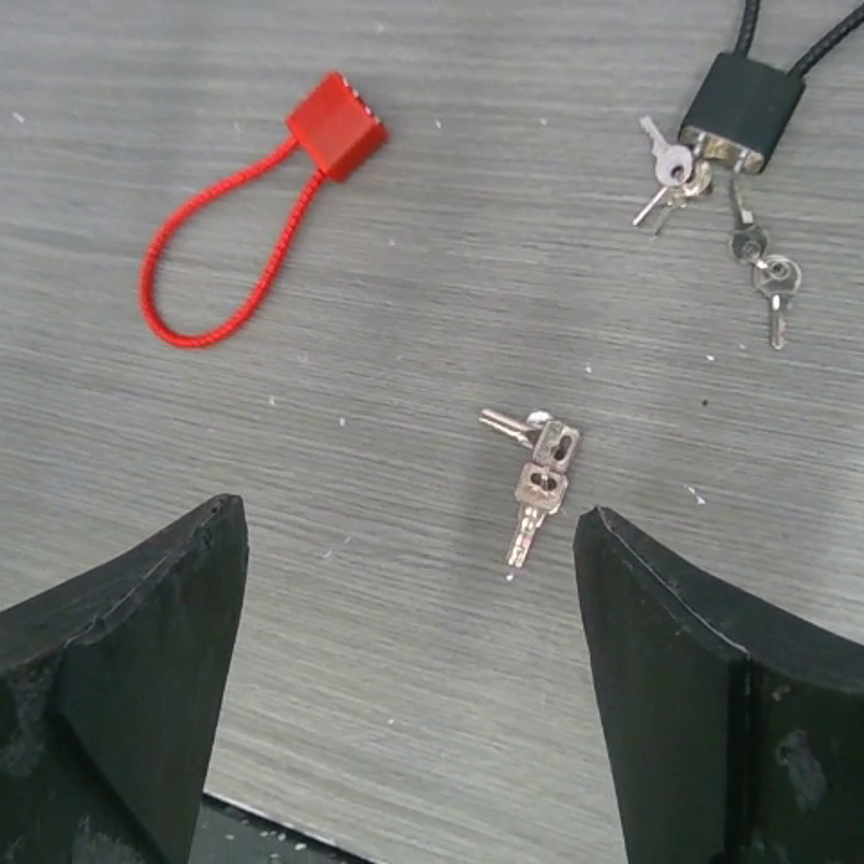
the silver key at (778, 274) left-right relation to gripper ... Right.
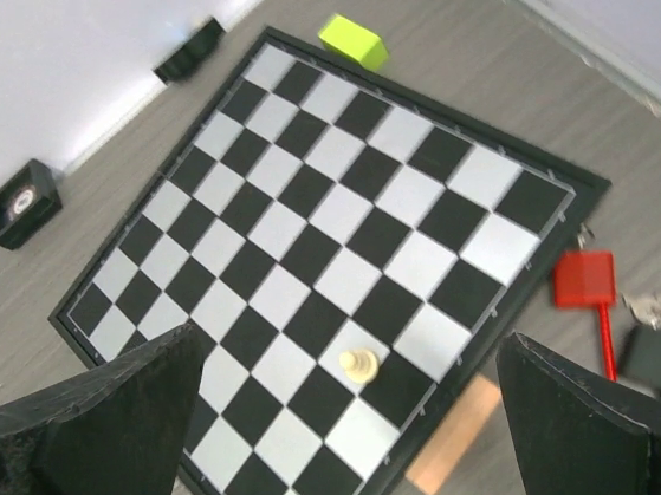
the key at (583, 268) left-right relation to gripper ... Right.
